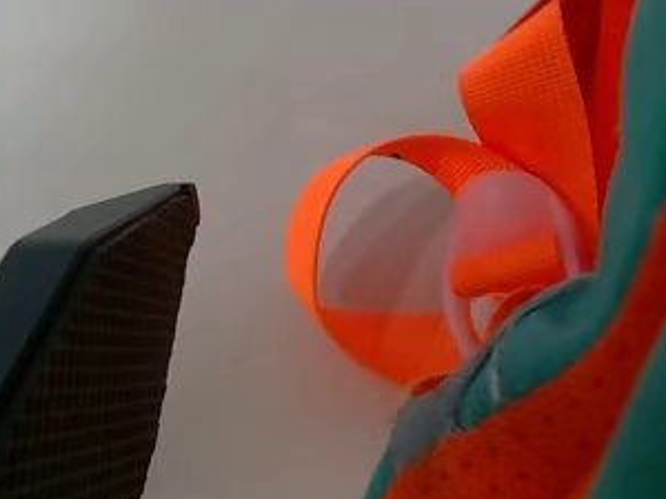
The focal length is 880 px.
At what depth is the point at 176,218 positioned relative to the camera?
99mm

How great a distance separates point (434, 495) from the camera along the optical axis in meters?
0.079

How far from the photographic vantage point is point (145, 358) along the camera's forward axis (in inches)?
3.49

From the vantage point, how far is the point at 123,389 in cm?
8.2

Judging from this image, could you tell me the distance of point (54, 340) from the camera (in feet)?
0.229

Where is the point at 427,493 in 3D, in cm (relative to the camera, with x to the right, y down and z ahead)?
(0.9, 2.1, 8.0)

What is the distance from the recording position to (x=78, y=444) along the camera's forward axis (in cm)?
7.3

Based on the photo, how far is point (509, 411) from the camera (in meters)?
0.071

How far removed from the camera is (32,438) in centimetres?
6.7

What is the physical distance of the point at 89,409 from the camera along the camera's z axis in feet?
0.247
